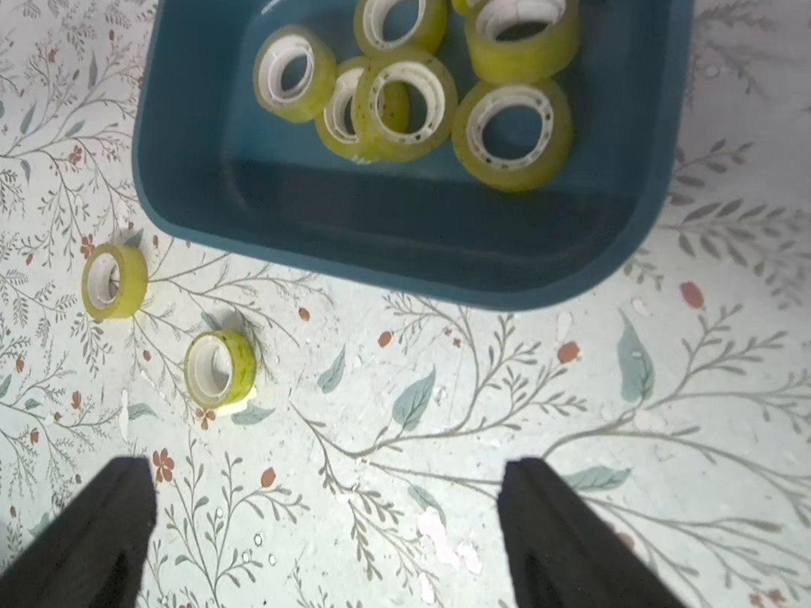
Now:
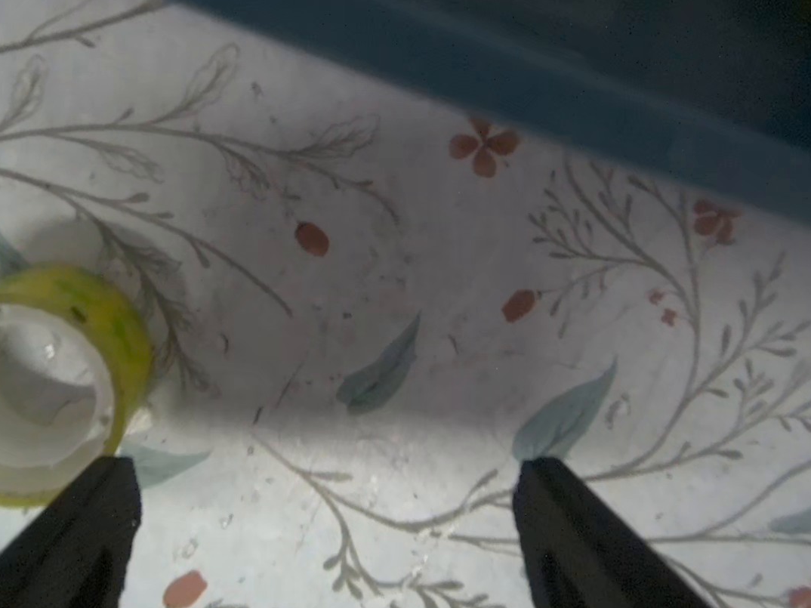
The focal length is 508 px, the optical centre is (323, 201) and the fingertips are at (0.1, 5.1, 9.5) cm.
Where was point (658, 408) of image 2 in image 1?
[462, 395]
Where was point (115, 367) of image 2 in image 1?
[234, 362]
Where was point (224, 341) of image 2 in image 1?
[278, 358]
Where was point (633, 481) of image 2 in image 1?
[458, 439]
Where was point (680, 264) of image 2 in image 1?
[456, 314]
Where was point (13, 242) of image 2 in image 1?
[219, 322]
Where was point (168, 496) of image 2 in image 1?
[261, 428]
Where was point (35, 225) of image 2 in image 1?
[224, 315]
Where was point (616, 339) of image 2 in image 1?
[432, 355]
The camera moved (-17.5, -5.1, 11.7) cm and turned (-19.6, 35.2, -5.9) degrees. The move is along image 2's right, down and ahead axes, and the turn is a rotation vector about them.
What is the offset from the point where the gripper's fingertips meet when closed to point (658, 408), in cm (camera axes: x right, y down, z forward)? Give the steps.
In image 1: (462, 395)
Lens distortion: small
With the camera's turn undone = (462, 395) rotated by (19.6, -35.2, 5.9) degrees = (126, 207)
Parallax in x = 126 − 658 = -532 px
Pixels from centre = 126 − 323 = -197 px
Depth = (focal length × move right − pixels from centre × move ahead) ÷ parallax = (508 × (-17.5) − (-197) × 11.7) ÷ (-532) = (-8890 − (-2304.9)) ÷ (-532) = -6585.1 ÷ (-532) = 12.4 cm
Right of the camera ≈ 8.2 cm
Down from the camera ≈ 4.7 cm
Offset = (right, down, depth) − fingertips = (8.2, 4.7, 12.4) − (0.1, 5.1, 9.5) = (8.1, -0.4, 2.9) cm
Would the fingertips close on that exact spot? no
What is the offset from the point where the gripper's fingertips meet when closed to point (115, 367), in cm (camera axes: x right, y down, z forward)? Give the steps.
In image 1: (234, 362)
Lens distortion: small
With the camera's turn undone = (234, 362) rotated by (19.6, -35.2, 5.9) degrees = (-185, 170)
Parallax in x = -185 − 115 = -300 px
Pixels from centre = -185 − 323 = -508 px
Depth = (focal length × move right − pixels from centre × move ahead) ÷ parallax = (508 × (-17.5) − (-508) × 11.7) ÷ (-300) = (-8890 − (-5943.6)) ÷ (-300) = -2946.4 ÷ (-300) = 9.8 cm
Right of the camera ≈ -4.0 cm
Down from the camera ≈ 3.0 cm
Offset = (right, down, depth) − fingertips = (-4.0, 3.0, 9.8) − (0.1, 5.1, 9.5) = (-4.1, -2.1, 0.3) cm
Would the fingertips close on that exact spot? maybe
